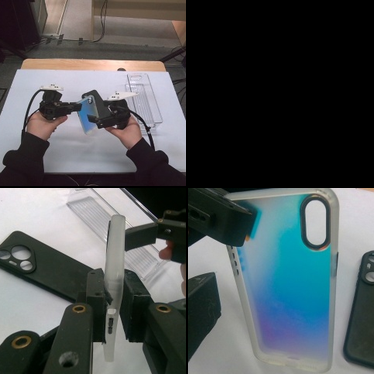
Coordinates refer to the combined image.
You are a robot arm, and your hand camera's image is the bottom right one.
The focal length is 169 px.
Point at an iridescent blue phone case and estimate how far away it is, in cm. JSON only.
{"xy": [289, 289], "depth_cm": 12.9}
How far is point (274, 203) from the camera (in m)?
0.102
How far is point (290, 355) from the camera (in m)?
0.165
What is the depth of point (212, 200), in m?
0.093
